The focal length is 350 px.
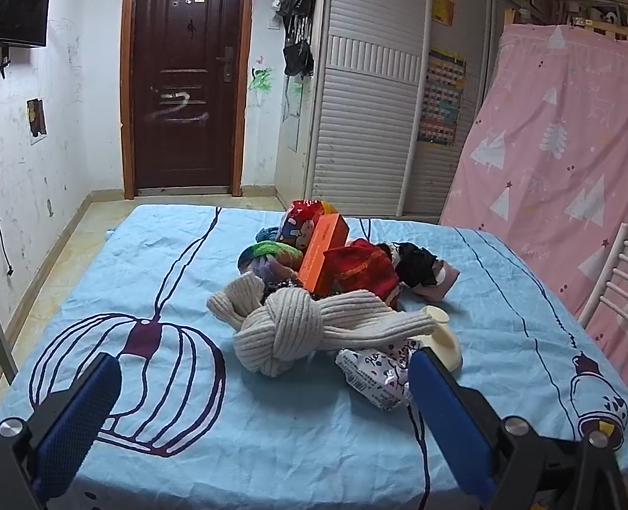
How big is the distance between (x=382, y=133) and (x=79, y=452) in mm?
2217

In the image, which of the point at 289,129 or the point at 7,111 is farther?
the point at 289,129

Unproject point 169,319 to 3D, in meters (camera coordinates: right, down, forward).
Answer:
(-0.115, 0.053, 0.259)

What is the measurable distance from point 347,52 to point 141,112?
144.1 cm

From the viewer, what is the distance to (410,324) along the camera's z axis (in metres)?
0.241

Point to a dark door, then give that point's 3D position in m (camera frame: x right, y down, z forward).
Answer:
(184, 66), at (-0.844, -1.312, 2.004)

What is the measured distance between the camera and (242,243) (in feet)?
1.279

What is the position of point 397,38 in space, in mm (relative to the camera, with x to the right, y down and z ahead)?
(560, -1309, 1781)

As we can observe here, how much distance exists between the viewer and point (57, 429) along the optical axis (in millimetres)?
58

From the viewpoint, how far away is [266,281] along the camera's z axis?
0.998 ft

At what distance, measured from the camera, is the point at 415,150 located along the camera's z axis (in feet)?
7.382

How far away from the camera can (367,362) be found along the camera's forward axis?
222 mm

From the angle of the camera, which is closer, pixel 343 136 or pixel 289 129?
pixel 343 136

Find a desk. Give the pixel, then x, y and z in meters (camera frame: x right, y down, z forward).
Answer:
[170,466], at (-0.075, 0.117, 0.153)

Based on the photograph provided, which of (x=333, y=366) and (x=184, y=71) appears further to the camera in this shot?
(x=184, y=71)

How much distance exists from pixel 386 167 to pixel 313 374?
83.44 inches

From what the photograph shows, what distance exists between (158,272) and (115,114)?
2.249m

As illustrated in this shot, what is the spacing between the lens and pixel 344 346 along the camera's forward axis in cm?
23.1

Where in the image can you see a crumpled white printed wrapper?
(373, 373)

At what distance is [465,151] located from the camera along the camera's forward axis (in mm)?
1692

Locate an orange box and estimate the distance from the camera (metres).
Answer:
(318, 250), 0.320 metres
